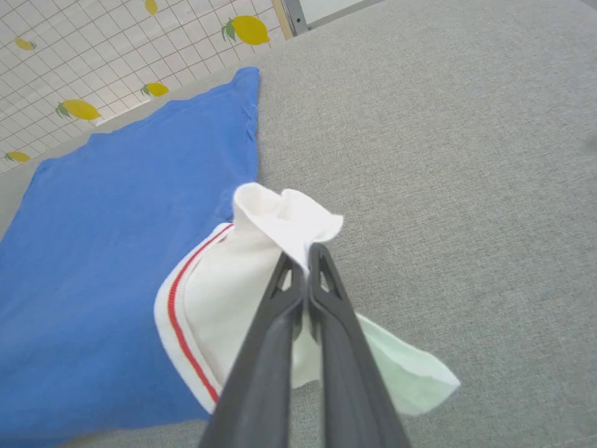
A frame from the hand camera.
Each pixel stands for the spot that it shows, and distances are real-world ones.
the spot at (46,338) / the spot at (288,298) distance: 26 cm
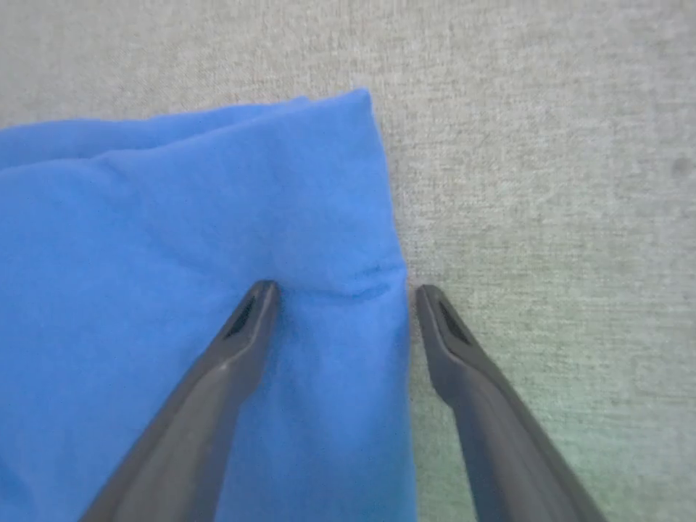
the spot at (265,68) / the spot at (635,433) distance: 15 cm
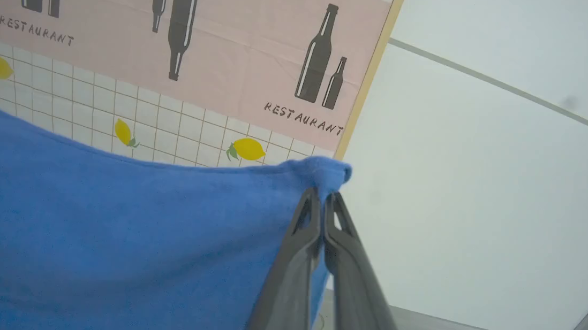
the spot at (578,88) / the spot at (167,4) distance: 101 cm
